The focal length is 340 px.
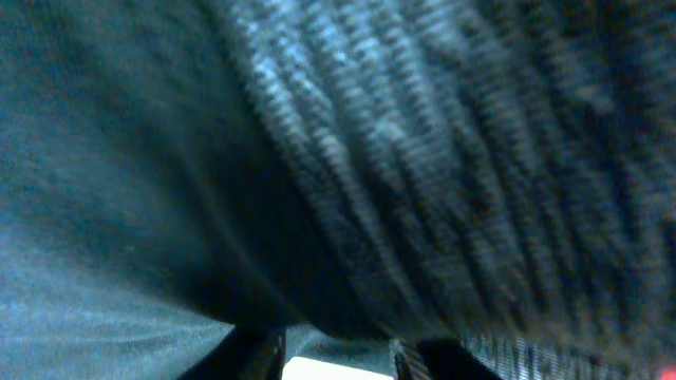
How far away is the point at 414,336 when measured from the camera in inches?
2.78

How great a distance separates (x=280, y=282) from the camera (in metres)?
0.083

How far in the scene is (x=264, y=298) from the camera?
8.4 cm

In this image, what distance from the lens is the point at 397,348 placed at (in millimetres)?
85

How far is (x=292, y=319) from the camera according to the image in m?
0.087
